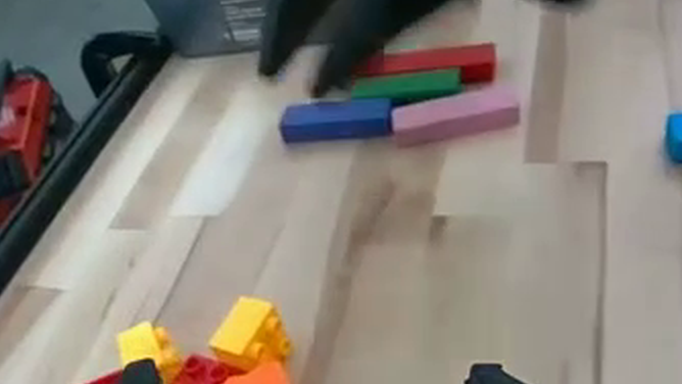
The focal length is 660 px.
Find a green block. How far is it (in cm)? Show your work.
Position in the image: (413, 86)
Endpoints: (351, 94), (459, 82)
Apparent size = sqrt((459 - 351)^2 + (94 - 82)^2) = 109 px
Physical size ≈ 7.0 cm
Depth = focal length * physical size / apparent size = 660 * 7.0 / 109 = 42.4 cm
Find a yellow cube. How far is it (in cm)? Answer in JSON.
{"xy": [145, 340], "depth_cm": 33.1}
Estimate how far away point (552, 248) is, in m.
0.33
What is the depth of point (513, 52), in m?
0.45
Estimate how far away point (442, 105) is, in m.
0.41
